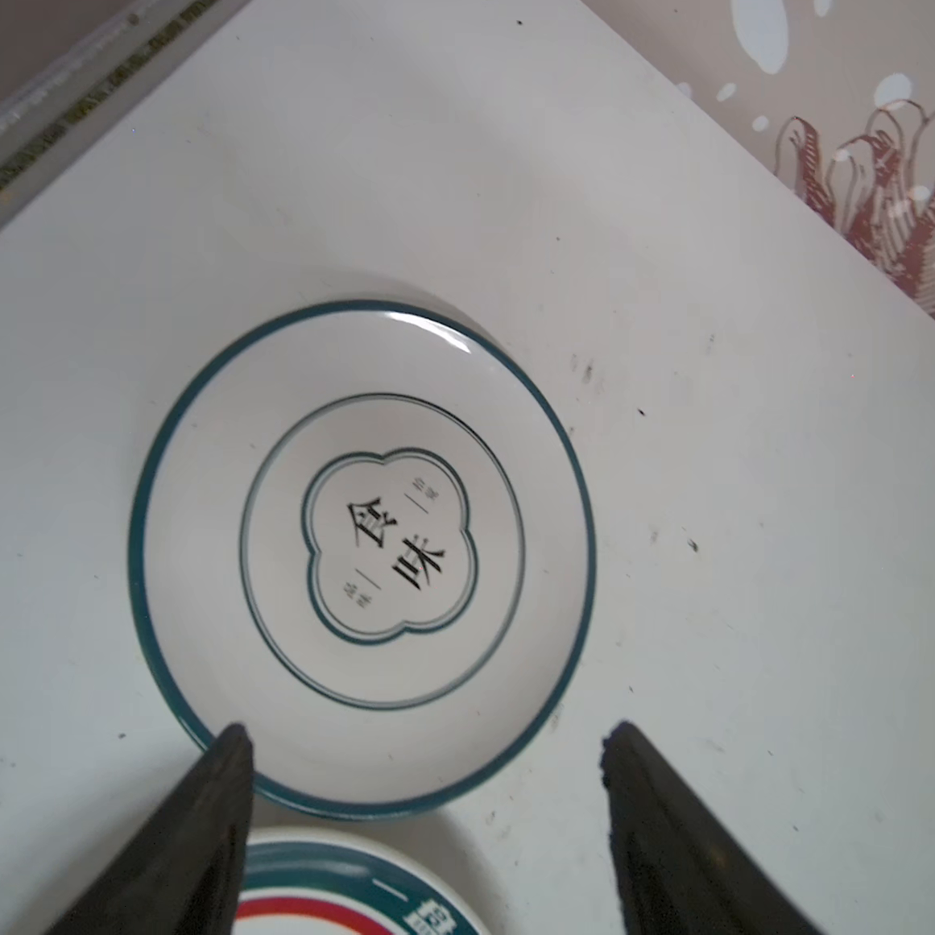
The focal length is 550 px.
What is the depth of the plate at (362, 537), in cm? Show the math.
Actual size: about 18.1 cm
Opposite edges: (130, 559), (594, 559)
Size in the image = 594 - 130 = 464 px
Distance from the camera = focal length * actual size / size in the image = 550 * 18.1 / 464 = 21.5 cm
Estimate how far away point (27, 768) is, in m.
0.17
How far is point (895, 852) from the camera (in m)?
0.27
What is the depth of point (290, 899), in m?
0.17
